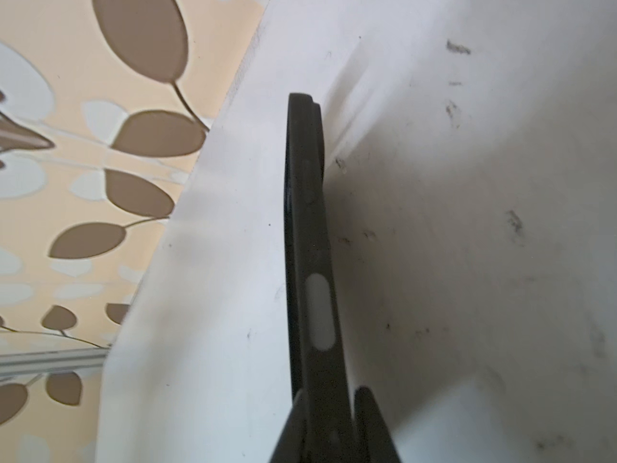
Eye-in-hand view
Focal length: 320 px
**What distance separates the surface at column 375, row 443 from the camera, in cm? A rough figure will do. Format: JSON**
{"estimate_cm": 7}

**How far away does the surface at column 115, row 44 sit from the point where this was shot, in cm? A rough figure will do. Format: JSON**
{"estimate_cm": 31}

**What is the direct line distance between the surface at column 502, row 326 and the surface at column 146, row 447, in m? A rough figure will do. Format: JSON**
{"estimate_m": 0.44}

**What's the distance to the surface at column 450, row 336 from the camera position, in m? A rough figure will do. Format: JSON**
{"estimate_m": 0.11}

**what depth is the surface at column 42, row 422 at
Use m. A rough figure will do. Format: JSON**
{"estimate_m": 0.73}

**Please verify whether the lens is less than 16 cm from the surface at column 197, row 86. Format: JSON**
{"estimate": false}

